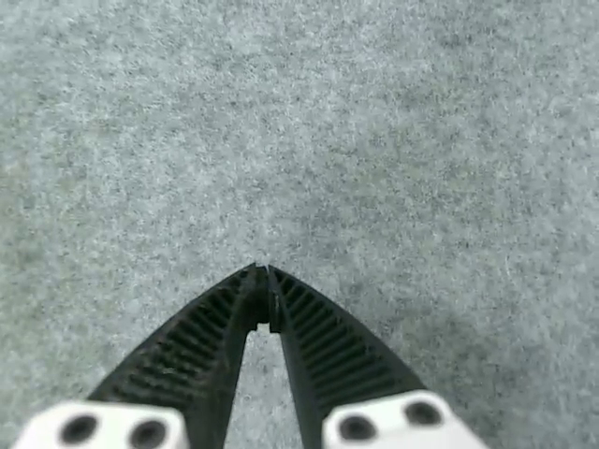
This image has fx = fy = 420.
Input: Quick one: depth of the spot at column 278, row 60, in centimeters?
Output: Approx. 17cm
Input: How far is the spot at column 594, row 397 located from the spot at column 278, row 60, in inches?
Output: Approx. 7in
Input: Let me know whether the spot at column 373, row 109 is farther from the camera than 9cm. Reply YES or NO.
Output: YES
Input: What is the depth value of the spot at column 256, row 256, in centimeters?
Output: Approx. 16cm
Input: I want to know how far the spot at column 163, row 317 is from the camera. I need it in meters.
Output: Approx. 0.16m
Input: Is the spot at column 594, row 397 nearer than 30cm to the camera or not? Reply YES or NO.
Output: YES
